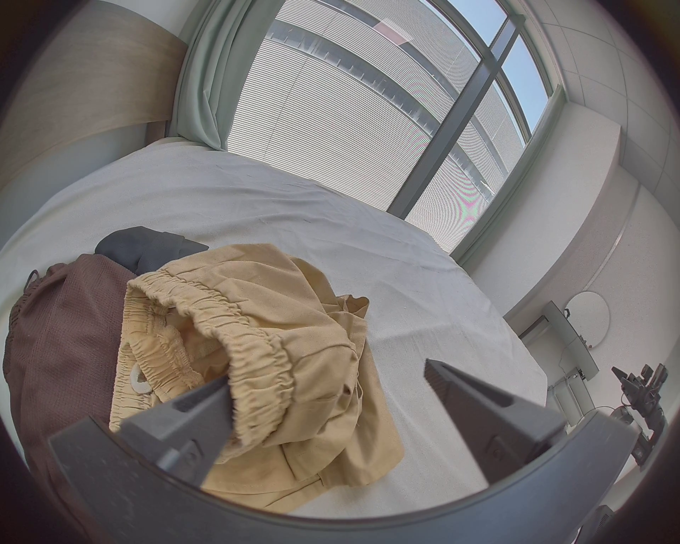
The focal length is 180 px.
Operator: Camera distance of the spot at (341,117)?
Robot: 883 millimetres
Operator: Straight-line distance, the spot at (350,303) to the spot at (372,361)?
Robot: 96 millimetres
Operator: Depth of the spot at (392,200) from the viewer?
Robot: 1427 millimetres
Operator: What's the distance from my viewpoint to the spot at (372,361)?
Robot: 204 millimetres
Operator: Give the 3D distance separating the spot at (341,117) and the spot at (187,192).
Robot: 980 millimetres
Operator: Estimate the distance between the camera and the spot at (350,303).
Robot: 278 millimetres
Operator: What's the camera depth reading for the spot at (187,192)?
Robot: 331 millimetres
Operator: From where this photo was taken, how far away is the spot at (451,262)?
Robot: 1106 millimetres
